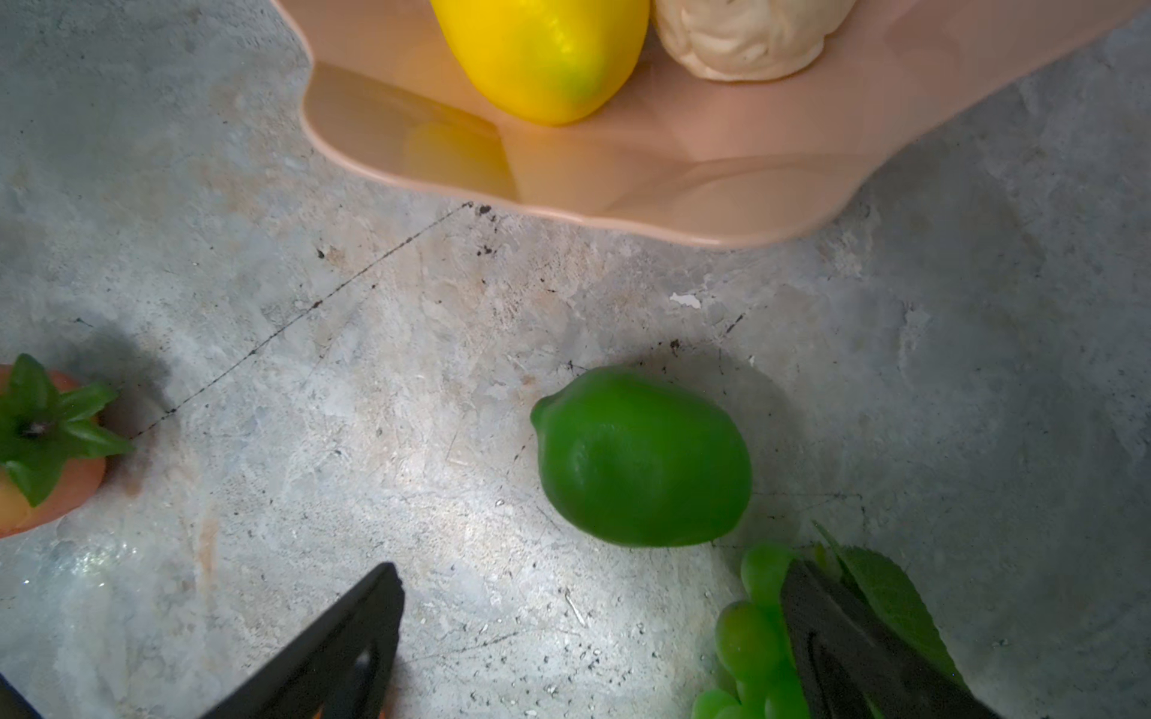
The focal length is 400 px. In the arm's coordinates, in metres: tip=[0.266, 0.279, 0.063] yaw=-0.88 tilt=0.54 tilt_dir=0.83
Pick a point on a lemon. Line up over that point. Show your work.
Lemon: at (549, 56)
Going straight down, the gripper lands at: (593, 550)
Offset right in the picture ~ -0.008 m
Offset up in the picture ~ 0.118 m
Picture right, in the arm's axes = (cos(yaw), sin(yaw)) = (cos(-0.88), sin(-0.88)) = (0.637, -0.771)
Picture up, in the arm's axes = (-sin(yaw), cos(yaw)) = (0.771, 0.637)
Move = offset right * picture right + offset up * picture up = -0.008 * (0.637, -0.771) + 0.118 * (0.771, 0.637) = (0.086, 0.081) m
New position = tip + move = (0.266, 0.279) + (0.086, 0.081) = (0.352, 0.360) m
Distance to move = sqrt(0.086**2 + 0.081**2) = 0.118 m
Lined up before the move (within 0.02 m)? 0.118 >= 0.02, so no
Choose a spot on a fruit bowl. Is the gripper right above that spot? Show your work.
Fruit bowl: at (705, 163)
Going straight down, the gripper lands at: (593, 550)
Offset right in the picture ~ 0.035 m
Offset up in the picture ~ 0.106 m
Picture right, in the arm's axes = (cos(yaw), sin(yaw)) = (cos(-0.88), sin(-0.88)) = (0.637, -0.771)
Picture up, in the arm's axes = (-sin(yaw), cos(yaw)) = (0.771, 0.637)
Move = offset right * picture right + offset up * picture up = 0.035 * (0.637, -0.771) + 0.106 * (0.771, 0.637) = (0.104, 0.041) m
New position = tip + move = (0.266, 0.279) + (0.104, 0.041) = (0.370, 0.320) m
Distance to move = sqrt(0.104**2 + 0.041**2) = 0.112 m
Lined up (within 0.02 m)? 0.112 >= 0.02, so no
